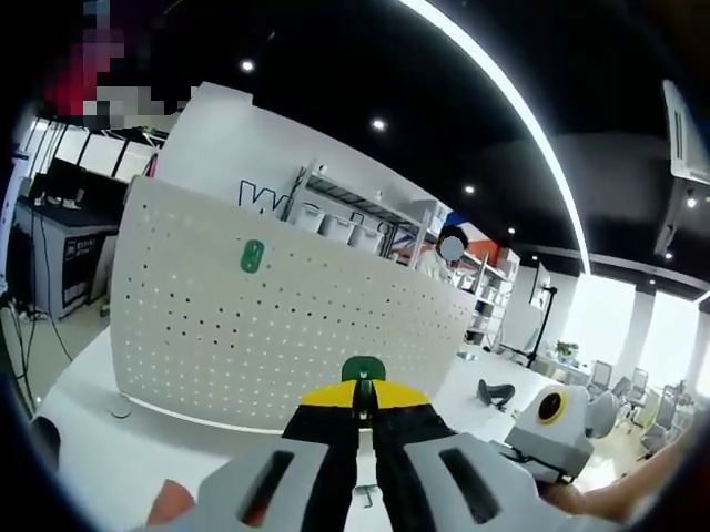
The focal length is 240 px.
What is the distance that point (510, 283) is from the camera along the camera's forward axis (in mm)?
4199

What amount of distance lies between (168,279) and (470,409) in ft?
2.951

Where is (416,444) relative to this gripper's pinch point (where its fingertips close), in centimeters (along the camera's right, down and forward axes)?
(1.8, -0.1, -7.2)

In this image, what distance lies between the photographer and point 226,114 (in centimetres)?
189.3

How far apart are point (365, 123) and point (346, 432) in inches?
120.71

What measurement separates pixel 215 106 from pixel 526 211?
15.538 feet

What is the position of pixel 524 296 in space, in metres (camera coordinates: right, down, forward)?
(3.828, 0.580, 4.536)

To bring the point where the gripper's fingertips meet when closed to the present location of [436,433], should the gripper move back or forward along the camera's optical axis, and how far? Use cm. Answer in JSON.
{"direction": "back", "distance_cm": 6.8}

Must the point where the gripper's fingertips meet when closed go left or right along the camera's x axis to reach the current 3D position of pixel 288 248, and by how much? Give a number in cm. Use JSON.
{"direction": "left", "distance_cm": 9.6}

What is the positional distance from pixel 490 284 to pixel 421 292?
4.624 metres

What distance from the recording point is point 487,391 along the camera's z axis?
70.7 centimetres

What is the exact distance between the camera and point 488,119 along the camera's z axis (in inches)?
71.60

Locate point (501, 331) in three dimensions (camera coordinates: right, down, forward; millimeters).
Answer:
(3032, 1296, 4290)

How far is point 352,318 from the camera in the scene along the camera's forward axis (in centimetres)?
37.5

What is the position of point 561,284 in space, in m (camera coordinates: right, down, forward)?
(4.708, 0.293, 4.006)

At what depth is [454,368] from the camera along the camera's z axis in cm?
108.8

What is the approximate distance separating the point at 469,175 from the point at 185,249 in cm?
350.1

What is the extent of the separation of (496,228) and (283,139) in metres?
4.086

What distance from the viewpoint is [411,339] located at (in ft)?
1.466

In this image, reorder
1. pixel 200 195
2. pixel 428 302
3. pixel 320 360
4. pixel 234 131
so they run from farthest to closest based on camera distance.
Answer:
1. pixel 234 131
2. pixel 428 302
3. pixel 320 360
4. pixel 200 195

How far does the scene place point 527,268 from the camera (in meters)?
4.748

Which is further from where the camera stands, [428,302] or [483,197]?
[483,197]

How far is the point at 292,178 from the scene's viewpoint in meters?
2.507

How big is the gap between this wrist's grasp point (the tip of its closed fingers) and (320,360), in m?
0.265

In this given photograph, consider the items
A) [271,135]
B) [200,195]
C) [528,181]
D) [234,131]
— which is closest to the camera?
[200,195]

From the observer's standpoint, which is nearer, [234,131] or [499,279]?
[234,131]

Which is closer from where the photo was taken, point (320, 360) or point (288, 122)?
point (320, 360)
